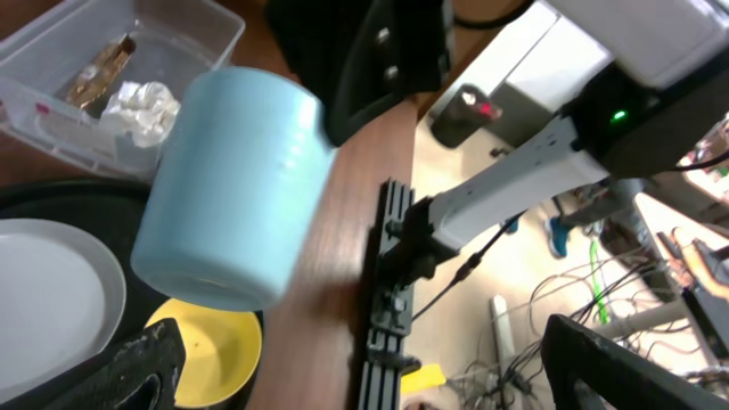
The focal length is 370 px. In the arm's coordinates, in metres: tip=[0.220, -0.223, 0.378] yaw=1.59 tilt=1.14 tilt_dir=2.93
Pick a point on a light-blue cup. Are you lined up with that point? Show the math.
Light-blue cup: pixel (248, 149)
Going straight down, the gripper lands: below the picture
Gap right in the picture ≈ -0.038 m
Gap up in the picture ≈ 0.070 m
Picture right, in the arm's axes = (cos(yaw), sin(yaw)) = (cos(1.59), sin(1.59)) = (-0.019, 1.000)
Picture up, in the arm's axes = (-sin(yaw), cos(yaw)) = (-1.000, -0.019)
Move = gap right × picture right + gap up × picture up = -0.038 × (-0.019, 1.000) + 0.070 × (-1.000, -0.019) = (-0.069, -0.039) m
New position = tip + move = (0.220, -0.223) + (-0.069, -0.039) = (0.151, -0.262) m
Distance to move = √((-0.069)² + (-0.039)²) = 0.079 m
Lined up (within 0.02 m)? 0.079 ≥ 0.02, so no
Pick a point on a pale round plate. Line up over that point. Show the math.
Pale round plate: pixel (62, 273)
Going straight down, the gripper lands: below the picture
Gap right in the picture ≈ -0.172 m
Gap up in the picture ≈ 0.143 m
Picture right, in the arm's axes = (cos(yaw), sin(yaw)) = (cos(1.59), sin(1.59)) = (-0.019, 1.000)
Picture up, in the arm's axes = (-sin(yaw), cos(yaw)) = (-1.000, -0.019)
Move = gap right × picture right + gap up × picture up = -0.172 × (-0.019, 1.000) + 0.143 × (-1.000, -0.019) = (-0.140, -0.175) m
New position = tip + move = (0.220, -0.223) + (-0.140, -0.175) = (0.080, -0.398) m
Distance to move = √((-0.140)² + (-0.175)²) = 0.224 m
Lined up before moving (within 0.02 m)? 0.224 ≥ 0.02, so no
